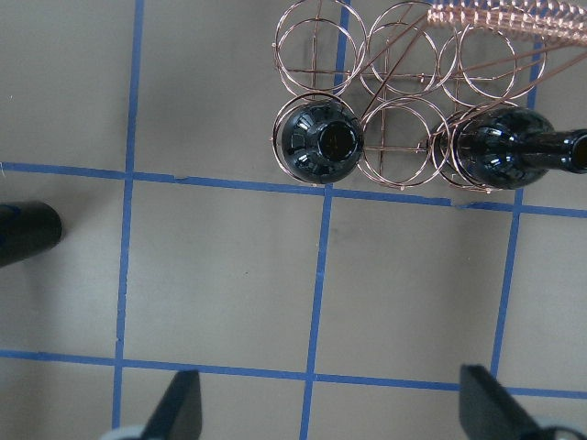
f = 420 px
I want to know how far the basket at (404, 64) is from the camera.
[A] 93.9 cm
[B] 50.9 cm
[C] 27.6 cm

[B] 50.9 cm

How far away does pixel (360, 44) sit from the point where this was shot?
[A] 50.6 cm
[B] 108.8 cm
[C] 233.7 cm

[A] 50.6 cm

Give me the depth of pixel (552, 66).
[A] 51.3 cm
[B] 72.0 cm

[A] 51.3 cm

